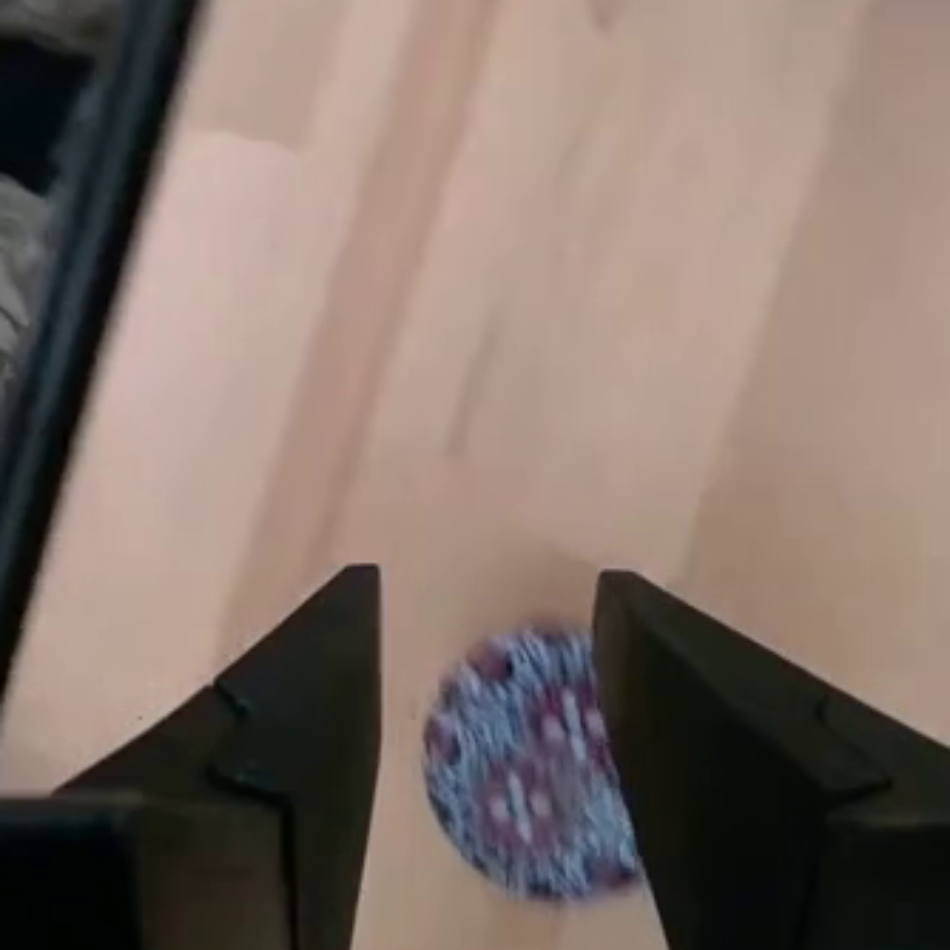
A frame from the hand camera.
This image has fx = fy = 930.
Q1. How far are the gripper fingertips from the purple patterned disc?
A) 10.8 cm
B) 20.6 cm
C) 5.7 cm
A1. A

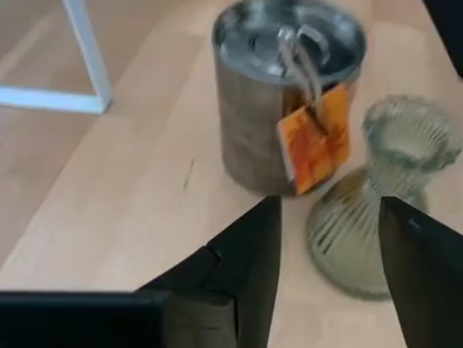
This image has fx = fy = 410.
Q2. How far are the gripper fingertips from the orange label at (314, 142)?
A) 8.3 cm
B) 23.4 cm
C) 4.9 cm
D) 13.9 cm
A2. A

